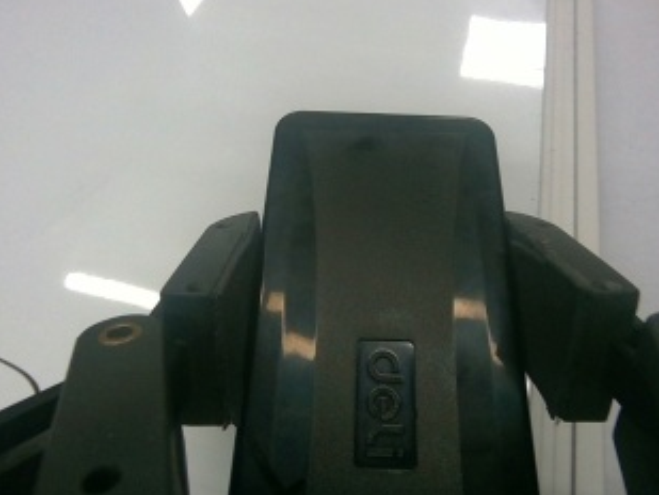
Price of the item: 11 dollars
1. How far do you reckon the point at column 487, row 331 is from the black plastic whiteboard eraser @ column 384, row 306?
~18 millimetres
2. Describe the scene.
A robot gripper with two dark jaws holds a black and dark grey object marked "deli". Behind it is a glossy white surface with bright light reflections. A pale strip runs along the right side.
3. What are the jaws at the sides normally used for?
Gripping and holding objects.
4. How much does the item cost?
The item costs 11 dollars.
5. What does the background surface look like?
It is a smooth, glossy white surface that reflects the lights.
6. what depth is the black plastic whiteboard eraser @ column 384, row 306 at
~81 millimetres
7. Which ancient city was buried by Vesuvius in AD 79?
Pompeii was buried by the eruption of Vesuvius in AD 79.
